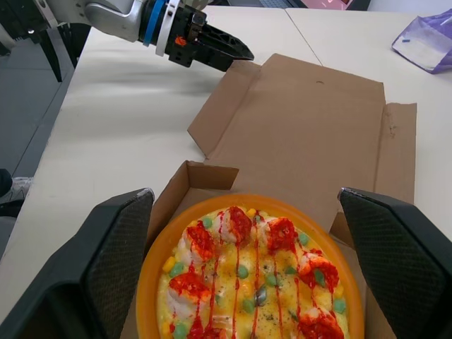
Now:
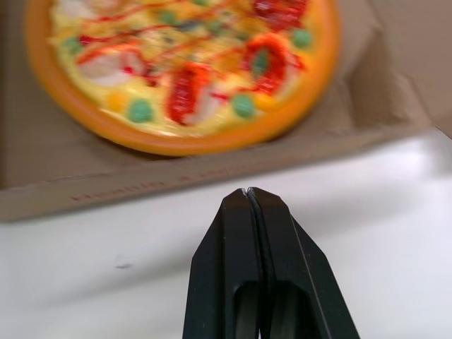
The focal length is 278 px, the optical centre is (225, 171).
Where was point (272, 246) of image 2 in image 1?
on the gripper
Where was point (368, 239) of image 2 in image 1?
out of view
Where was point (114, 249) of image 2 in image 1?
out of view
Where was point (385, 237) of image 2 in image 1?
out of view
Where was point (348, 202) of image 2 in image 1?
out of view
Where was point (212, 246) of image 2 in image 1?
on the gripper
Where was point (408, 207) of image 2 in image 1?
out of view
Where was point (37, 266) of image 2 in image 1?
out of view
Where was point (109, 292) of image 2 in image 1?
out of view
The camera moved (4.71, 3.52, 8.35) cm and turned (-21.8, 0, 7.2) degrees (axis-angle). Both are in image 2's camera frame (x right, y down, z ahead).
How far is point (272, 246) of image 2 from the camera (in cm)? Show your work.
Same point in image 1: it moves with the camera, so can't triangulate
Depth by eye ≈ 6.5 cm
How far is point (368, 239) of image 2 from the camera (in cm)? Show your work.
Same point in image 1: out of view, so can't triangulate
Depth by eye ≈ 14.3 cm
